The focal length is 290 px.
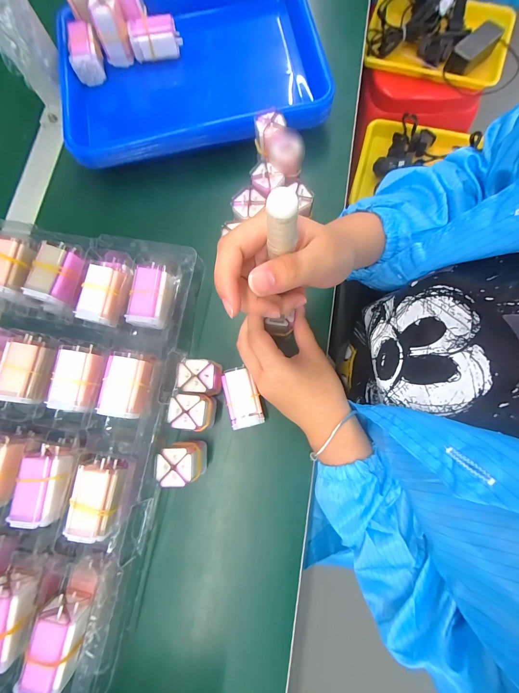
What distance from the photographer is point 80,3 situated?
0.361 meters

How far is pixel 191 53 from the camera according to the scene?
16.06 inches

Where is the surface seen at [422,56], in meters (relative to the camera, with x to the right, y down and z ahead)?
(0.403, -0.715, 0.720)

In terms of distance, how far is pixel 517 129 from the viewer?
0.221 metres

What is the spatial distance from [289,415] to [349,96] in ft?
1.484

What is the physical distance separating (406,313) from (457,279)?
0.048m

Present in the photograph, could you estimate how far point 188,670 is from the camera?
0.285m

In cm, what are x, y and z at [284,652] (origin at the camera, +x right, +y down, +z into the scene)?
(2.5, 29.9, 28.5)

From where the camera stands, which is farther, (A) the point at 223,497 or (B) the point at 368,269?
(A) the point at 223,497

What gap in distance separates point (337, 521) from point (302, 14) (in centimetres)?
60.6

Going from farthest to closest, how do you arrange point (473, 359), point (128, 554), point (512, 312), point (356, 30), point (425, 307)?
point (356, 30) → point (128, 554) → point (425, 307) → point (473, 359) → point (512, 312)

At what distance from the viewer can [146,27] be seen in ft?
1.207

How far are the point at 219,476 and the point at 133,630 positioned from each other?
0.171 metres

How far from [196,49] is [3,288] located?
0.412 metres

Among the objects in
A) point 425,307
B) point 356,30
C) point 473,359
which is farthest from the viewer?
point 356,30

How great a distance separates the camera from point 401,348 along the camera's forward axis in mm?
238

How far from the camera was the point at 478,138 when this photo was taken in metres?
0.610

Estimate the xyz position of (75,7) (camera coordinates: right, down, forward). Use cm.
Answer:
(-22.7, -41.8, 36.0)

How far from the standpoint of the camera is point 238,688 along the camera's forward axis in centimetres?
28.2

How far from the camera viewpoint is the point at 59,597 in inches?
9.70

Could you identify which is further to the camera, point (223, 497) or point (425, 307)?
point (223, 497)

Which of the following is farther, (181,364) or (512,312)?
(181,364)

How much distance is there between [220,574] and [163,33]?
0.639 m
